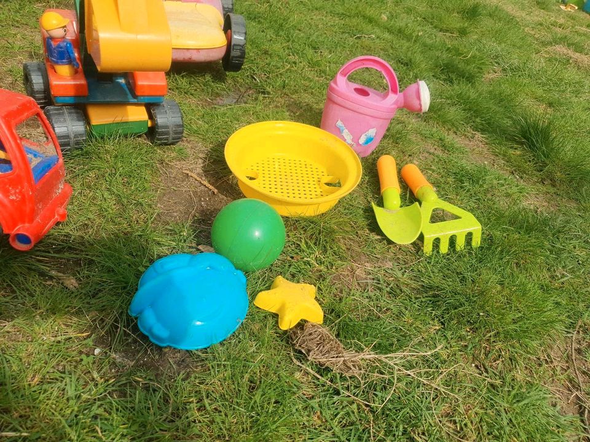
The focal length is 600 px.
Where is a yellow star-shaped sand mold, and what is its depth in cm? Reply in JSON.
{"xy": [291, 302], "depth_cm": 70.3}
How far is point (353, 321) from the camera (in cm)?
74.2
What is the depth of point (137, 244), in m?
0.763
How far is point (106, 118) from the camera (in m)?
0.857
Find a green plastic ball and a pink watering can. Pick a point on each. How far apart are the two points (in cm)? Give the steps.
Green plastic ball: pixel (248, 234), depth ≈ 71.8 cm
Pink watering can: pixel (368, 105), depth ≈ 94.1 cm
Offset across the image ≈ 26.2 cm
Depth offset = 94.1 - 71.8 = 22.3 cm
Distance = √(offset across the image² + depth offset²) = √(26.2² + 22.3²) = 34.4 cm
